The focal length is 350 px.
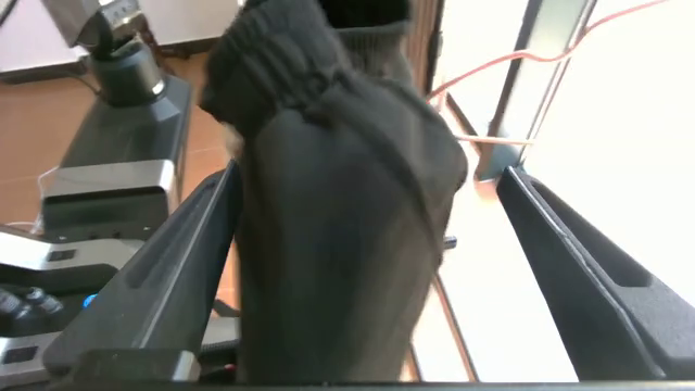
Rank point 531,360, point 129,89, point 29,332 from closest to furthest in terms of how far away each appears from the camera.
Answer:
point 29,332 < point 129,89 < point 531,360

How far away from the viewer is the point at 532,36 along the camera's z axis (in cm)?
102.7

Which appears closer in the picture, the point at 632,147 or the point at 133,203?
the point at 133,203

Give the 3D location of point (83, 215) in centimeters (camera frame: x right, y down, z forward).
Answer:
(-31.7, 2.4, 41.7)

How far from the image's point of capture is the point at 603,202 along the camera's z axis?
4.057 ft

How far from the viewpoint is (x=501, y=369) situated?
1.027 metres

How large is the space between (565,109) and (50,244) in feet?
4.812

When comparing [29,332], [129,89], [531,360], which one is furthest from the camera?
[531,360]

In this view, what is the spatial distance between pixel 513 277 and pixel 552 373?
1.007ft

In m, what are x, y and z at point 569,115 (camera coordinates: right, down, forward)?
(0.827, -0.298, 1.286)

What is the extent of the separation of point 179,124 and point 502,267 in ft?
3.678

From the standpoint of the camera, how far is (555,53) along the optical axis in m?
1.076

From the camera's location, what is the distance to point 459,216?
4.464 ft

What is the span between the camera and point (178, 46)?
91.74 inches

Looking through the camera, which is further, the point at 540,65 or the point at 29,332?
the point at 540,65

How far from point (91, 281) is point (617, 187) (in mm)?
1450

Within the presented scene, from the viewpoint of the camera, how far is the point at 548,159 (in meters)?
1.401

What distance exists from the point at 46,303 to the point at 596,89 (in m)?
1.496

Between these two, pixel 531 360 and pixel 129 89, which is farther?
pixel 531 360

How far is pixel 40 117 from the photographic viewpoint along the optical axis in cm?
197.8

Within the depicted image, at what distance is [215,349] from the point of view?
84.5 cm

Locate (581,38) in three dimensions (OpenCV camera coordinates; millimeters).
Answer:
(719, -482, 1059)

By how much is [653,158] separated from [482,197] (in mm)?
542
